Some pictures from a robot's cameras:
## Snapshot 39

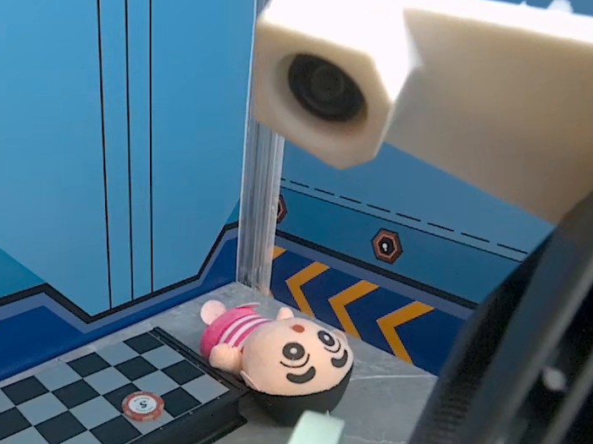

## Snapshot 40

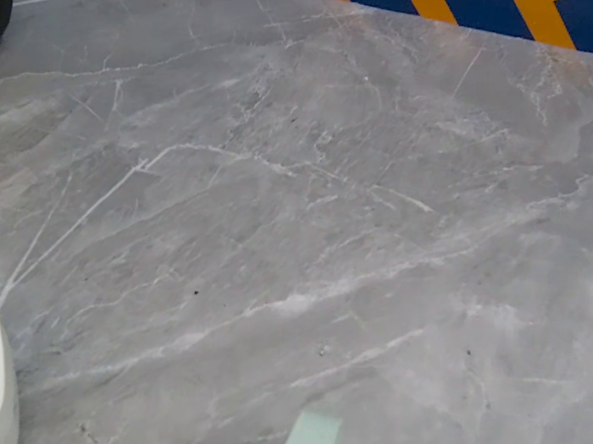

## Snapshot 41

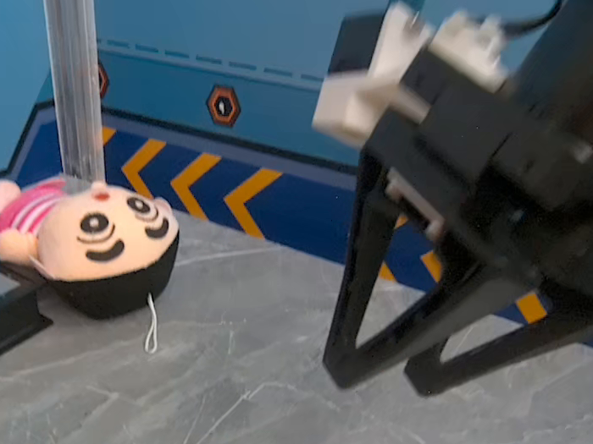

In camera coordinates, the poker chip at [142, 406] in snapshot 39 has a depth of 51.7 cm.
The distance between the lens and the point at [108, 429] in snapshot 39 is 48.2 cm.
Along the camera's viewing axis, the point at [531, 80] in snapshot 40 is 35.1 cm out.
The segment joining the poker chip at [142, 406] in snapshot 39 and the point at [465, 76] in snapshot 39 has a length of 47.1 cm.
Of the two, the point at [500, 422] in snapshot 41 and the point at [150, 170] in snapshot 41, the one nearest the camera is the point at [500, 422] in snapshot 41.
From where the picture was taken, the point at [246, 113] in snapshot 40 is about 29.5 cm away.
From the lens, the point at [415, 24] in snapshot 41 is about 24.6 cm away.
